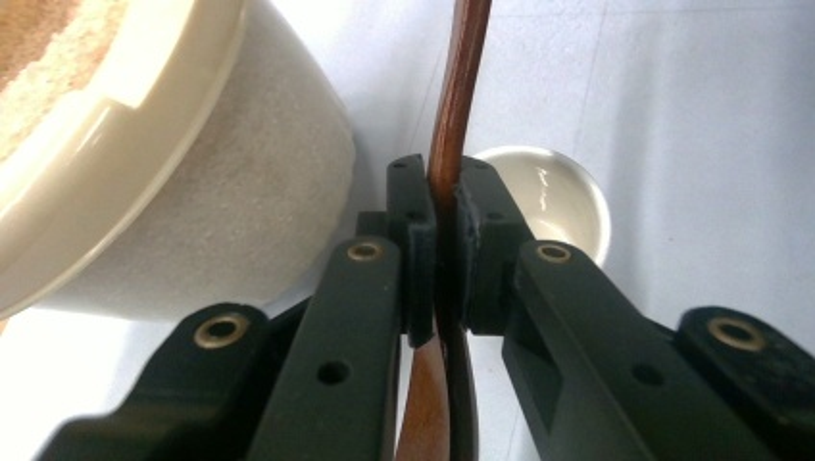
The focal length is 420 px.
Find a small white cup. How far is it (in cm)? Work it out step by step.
Pixel: (556, 193)
Edges: (517, 146), (603, 260)
Size in pixels = √((603 − 517)² + (260 − 146)²) = 143 px
Physical size ≈ 4.9 cm
Depth = focal length × physical size ÷ size in pixels = 420 × 4.9 ÷ 143 = 14.4 cm
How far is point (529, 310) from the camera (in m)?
0.075
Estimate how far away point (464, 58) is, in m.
0.096
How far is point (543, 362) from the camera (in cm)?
7.9
